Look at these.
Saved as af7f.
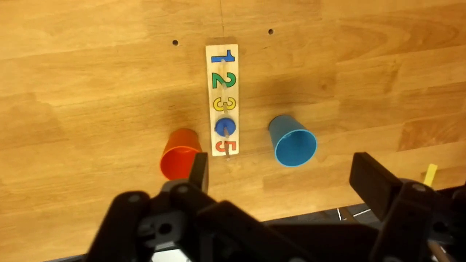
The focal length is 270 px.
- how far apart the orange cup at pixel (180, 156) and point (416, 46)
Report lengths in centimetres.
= 49.2
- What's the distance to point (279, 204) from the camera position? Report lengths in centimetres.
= 64.7
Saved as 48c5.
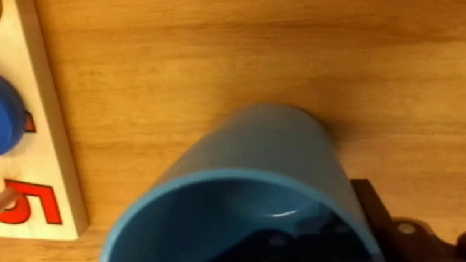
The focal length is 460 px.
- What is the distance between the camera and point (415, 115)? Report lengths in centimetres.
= 18.1
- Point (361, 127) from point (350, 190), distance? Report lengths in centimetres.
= 6.3
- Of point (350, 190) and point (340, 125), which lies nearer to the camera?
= point (350, 190)
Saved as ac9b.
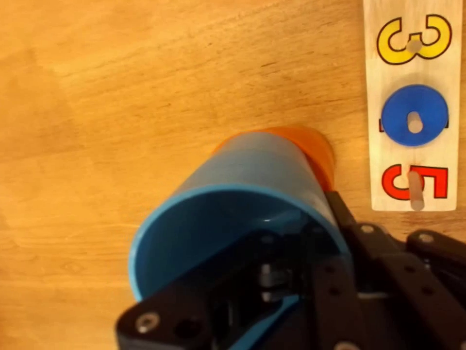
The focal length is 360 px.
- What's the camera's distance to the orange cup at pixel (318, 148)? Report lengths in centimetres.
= 23.1
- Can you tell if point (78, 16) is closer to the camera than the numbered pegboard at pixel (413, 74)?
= no
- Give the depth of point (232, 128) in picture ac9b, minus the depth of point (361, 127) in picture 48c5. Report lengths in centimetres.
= 10.5
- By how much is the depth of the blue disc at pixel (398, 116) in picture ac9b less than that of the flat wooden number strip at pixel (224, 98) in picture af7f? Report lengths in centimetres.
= 27.1
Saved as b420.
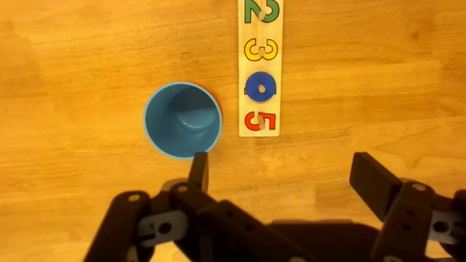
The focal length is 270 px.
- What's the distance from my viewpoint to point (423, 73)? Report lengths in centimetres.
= 34.7
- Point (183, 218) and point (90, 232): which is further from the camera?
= point (90, 232)
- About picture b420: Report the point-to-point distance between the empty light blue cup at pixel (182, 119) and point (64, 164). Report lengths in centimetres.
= 19.3
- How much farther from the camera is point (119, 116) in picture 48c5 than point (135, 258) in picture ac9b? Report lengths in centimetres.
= 7.8
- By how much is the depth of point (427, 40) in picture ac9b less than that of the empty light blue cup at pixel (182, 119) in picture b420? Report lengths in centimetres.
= 16.8
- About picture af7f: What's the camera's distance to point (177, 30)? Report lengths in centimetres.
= 43.2
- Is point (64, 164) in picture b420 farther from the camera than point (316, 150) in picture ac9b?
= yes
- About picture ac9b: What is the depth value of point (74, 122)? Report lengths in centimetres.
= 36.0
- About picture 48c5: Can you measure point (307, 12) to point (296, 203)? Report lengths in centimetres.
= 8.1
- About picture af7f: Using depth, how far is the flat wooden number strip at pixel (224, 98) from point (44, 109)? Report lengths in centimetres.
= 31.4
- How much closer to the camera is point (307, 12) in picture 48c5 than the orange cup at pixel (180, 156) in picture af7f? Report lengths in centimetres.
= 35.5
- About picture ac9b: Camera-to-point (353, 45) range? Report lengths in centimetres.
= 23.6
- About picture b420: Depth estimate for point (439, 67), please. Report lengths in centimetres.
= 34.5
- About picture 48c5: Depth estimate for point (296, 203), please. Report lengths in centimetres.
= 20.1
